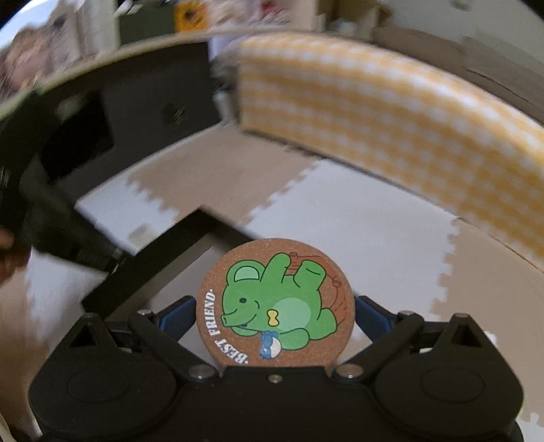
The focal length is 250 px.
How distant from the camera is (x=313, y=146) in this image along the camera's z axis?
0.495 meters

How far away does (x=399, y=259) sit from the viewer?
31.4 cm

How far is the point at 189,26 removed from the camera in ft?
1.388

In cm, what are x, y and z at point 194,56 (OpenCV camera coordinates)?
(-19.1, -41.8, 45.9)

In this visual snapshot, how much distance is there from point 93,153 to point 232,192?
0.324 m

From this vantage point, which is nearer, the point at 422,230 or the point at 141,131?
the point at 422,230

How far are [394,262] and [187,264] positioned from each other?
0.881ft

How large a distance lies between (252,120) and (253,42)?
187 mm

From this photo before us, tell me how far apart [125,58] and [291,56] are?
0.325 meters

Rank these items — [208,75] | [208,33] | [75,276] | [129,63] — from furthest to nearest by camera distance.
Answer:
[208,75]
[208,33]
[129,63]
[75,276]

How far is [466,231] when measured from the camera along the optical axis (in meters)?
0.351

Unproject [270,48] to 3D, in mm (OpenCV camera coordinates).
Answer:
(-13, -365, 394)

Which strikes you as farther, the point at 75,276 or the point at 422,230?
the point at 422,230

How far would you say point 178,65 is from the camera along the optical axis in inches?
17.36

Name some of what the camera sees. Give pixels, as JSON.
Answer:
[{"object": "round cork coaster", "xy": [275, 303]}]

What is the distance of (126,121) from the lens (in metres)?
0.424

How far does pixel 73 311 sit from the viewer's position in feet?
0.802

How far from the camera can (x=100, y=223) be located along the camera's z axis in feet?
1.187
